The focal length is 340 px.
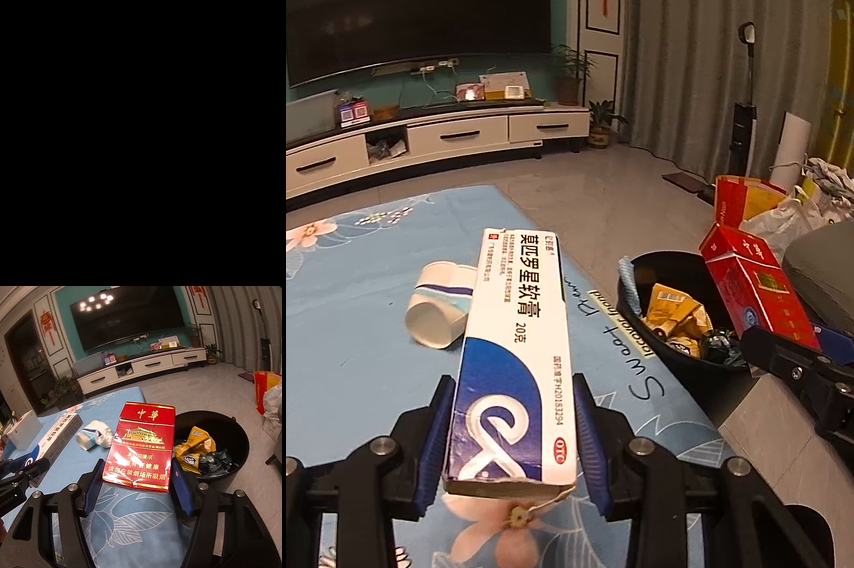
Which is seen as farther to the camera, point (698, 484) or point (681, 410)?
point (681, 410)

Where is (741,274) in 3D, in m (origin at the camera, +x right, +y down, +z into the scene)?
(0.097, -0.006, 0.169)

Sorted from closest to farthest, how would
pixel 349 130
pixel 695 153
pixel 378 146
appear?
1. pixel 349 130
2. pixel 378 146
3. pixel 695 153

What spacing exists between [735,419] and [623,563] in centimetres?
70.1

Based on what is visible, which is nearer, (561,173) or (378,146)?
(378,146)

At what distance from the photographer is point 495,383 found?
108mm

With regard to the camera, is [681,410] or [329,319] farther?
[329,319]

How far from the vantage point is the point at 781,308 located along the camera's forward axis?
0.528 ft

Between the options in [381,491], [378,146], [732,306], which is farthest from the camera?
[378,146]

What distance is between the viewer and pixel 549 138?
2.04 meters

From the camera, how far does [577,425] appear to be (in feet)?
0.34

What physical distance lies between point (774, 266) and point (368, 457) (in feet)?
0.75

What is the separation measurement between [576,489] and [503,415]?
152 mm

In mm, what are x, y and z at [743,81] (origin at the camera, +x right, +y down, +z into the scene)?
(1146, -1243, 1591)

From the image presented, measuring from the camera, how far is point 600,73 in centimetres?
223.8

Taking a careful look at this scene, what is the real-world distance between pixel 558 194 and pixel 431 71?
113.4 cm

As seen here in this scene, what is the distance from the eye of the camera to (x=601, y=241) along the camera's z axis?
132.1cm

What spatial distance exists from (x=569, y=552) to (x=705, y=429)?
0.499ft

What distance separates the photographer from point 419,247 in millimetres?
420

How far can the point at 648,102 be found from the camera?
2.34 metres

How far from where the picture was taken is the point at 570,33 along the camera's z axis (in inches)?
75.94

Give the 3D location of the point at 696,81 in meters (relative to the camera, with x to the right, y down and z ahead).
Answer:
(0.939, -1.392, 1.893)

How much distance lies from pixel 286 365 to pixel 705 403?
0.44 metres
